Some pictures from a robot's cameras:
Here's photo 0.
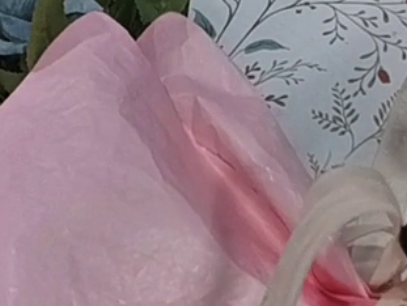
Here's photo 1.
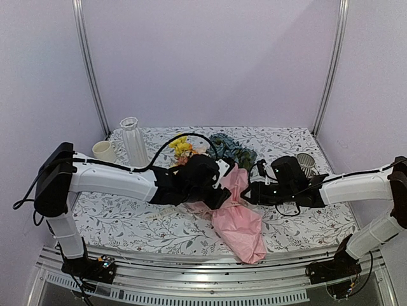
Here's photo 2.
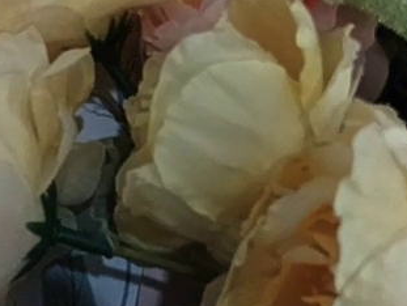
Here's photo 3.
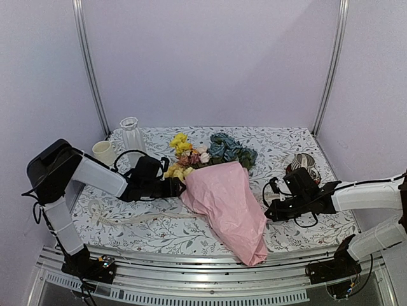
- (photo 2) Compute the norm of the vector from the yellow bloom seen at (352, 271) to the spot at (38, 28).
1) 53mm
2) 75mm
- 2) 75mm
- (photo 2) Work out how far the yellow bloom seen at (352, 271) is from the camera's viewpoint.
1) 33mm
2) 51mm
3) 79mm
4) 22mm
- 2) 51mm
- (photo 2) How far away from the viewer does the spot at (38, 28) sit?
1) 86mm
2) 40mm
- 1) 86mm
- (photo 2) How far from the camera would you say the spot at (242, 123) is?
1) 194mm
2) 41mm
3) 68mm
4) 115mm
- 3) 68mm
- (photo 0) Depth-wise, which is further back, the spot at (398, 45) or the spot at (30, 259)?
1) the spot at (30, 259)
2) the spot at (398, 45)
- 2) the spot at (398, 45)
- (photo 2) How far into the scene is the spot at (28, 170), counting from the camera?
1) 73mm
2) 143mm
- 1) 73mm
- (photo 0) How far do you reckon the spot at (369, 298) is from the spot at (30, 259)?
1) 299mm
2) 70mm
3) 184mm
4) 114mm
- 4) 114mm
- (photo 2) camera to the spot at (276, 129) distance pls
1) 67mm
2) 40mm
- 1) 67mm
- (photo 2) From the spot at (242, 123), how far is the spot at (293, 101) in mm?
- 9mm
